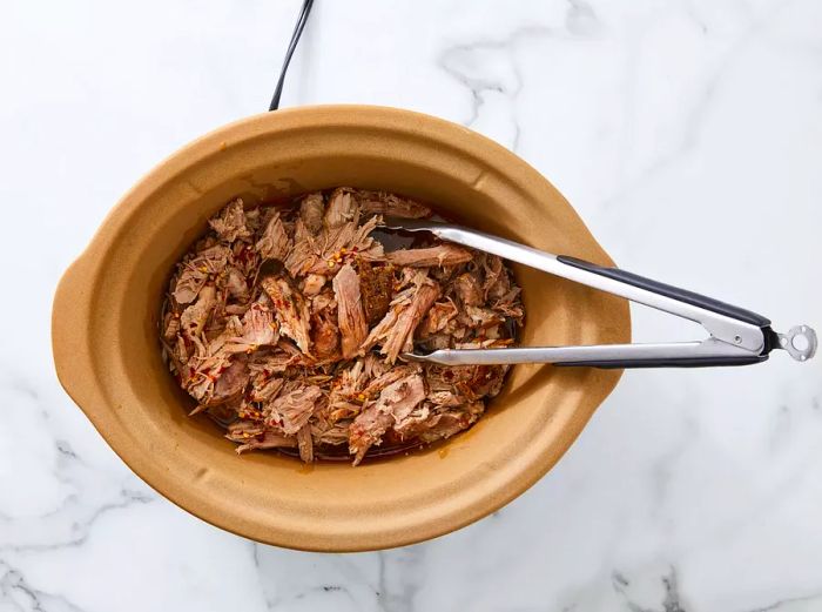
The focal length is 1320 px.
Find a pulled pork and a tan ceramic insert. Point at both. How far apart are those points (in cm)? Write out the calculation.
Pulled pork: at (332, 328), depth ≈ 85.1 cm
Tan ceramic insert: at (278, 482), depth ≈ 83.0 cm
Difference across the image ≈ 10.2 cm
Depth difference = 85.1 - 83.0 = 2.1 cm
Distance = √(difference across the image² + depth difference²) = √(10.2² + 2.1²) = 10.4 cm
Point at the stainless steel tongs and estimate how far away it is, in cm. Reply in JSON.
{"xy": [638, 289], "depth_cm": 76.9}
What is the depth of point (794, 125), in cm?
97.1
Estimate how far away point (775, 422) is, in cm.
97.0
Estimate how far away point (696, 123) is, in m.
0.96
